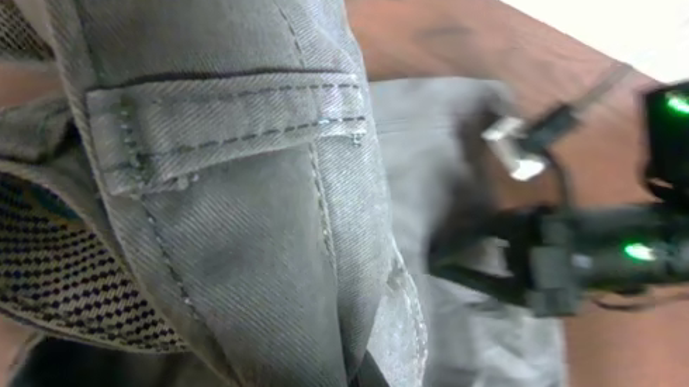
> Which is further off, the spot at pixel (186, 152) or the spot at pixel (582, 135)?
the spot at pixel (582, 135)
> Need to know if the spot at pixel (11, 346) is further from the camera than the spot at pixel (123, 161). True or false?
true
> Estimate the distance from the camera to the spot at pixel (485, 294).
about 34.5 cm
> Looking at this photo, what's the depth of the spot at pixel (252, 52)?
about 7.8 cm
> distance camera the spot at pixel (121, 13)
about 6.7 cm
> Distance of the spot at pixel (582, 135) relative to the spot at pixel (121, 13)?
about 66.5 cm
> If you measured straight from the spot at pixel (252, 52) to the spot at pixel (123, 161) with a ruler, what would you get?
about 2.8 cm
